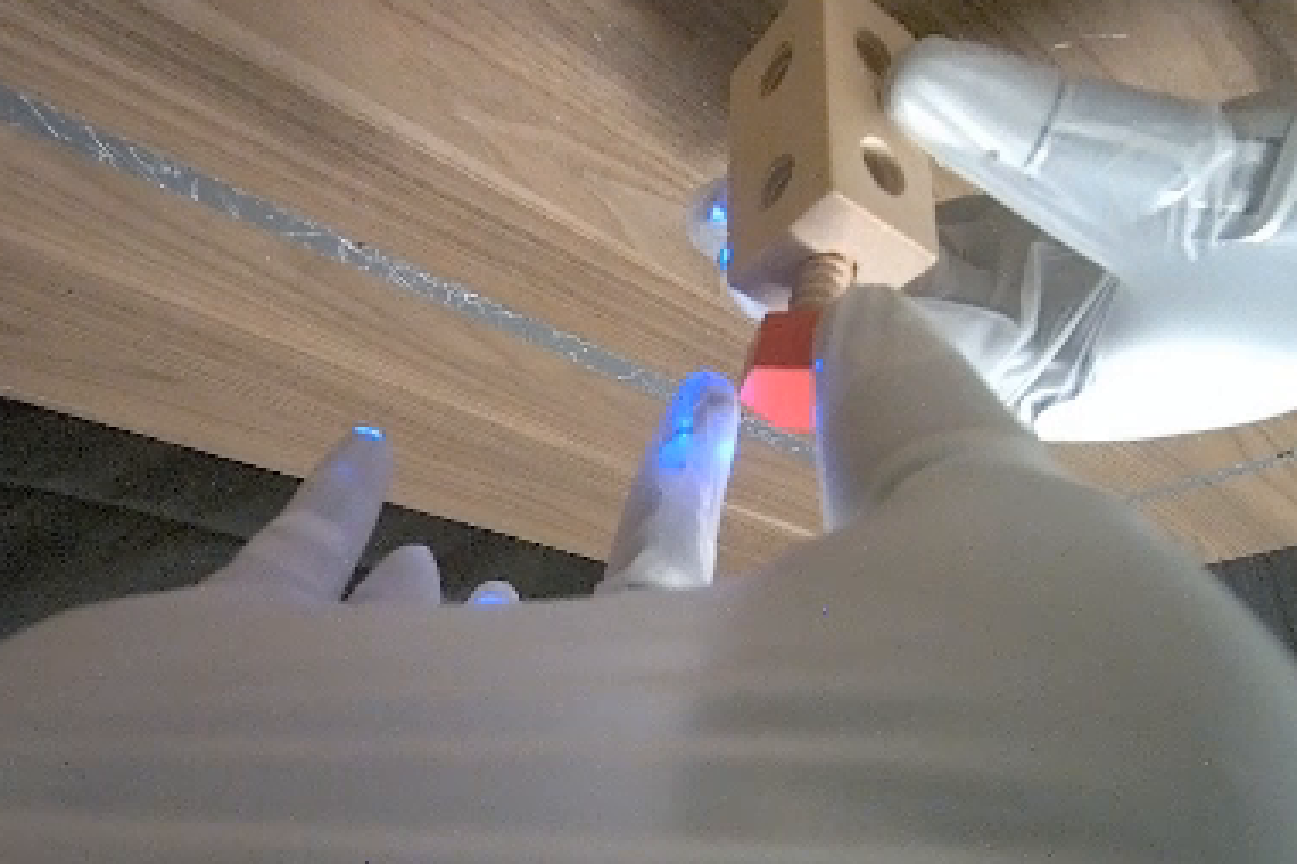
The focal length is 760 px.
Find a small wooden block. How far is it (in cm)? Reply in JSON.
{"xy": [827, 182], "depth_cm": 14.1}
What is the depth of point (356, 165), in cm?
31.7
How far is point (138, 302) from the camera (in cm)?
40.1
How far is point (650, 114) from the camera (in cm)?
29.2
